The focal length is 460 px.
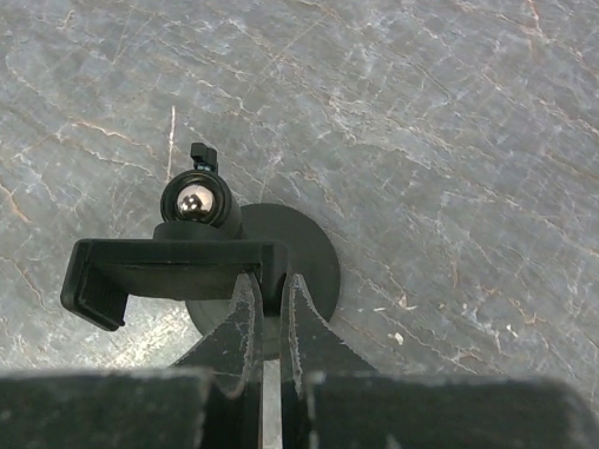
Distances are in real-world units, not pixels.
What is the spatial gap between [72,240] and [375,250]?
0.765ft

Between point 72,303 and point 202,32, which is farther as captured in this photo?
point 202,32

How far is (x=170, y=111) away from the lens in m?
0.381

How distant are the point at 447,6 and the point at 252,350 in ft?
1.295

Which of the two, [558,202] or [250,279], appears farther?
[558,202]

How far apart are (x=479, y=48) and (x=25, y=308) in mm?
413

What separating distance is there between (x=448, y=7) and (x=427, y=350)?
0.933 ft

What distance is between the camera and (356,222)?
34.5cm

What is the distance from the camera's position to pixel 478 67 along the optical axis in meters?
0.376

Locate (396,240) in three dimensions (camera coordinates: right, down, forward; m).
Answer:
(0.071, 0.012, 0.339)

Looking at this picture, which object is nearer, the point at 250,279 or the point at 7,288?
the point at 250,279

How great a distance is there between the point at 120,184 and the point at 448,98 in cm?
27.1

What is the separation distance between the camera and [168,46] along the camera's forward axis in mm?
400

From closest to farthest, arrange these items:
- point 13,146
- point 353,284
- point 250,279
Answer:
point 250,279 < point 353,284 < point 13,146

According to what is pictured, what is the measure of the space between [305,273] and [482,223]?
0.134 meters

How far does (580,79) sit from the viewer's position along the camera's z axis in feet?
1.206

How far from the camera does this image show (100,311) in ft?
0.512

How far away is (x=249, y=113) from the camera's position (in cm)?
37.6

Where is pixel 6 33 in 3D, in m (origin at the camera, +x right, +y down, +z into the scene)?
(-0.273, -0.178, 0.415)

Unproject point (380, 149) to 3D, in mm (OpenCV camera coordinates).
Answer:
(62, -59, 360)

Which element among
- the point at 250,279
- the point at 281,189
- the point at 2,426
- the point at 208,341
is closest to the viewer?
the point at 2,426

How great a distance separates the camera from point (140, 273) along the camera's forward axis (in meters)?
0.153

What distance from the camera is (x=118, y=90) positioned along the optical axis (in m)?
0.390
